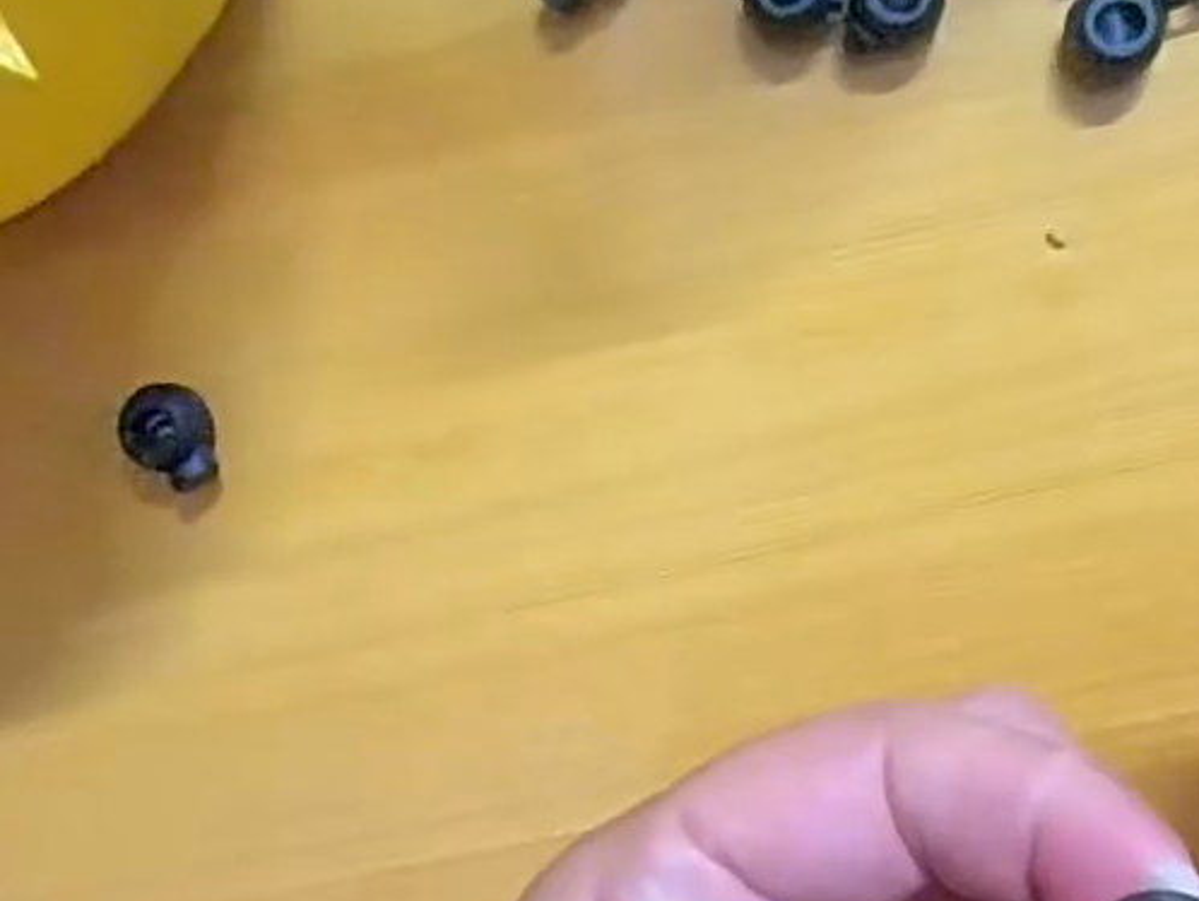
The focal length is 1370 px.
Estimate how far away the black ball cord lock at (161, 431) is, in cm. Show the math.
Edges: (175, 383), (176, 493)
Physical size ~ 2.0 cm
Apparent size = sqrt((176 - 175)**2 + (493 - 383)**2) = 110 px
Distance from the camera = focal length * physical size / apparent size = 1370 * 2.0 / 110 = 24.9 cm
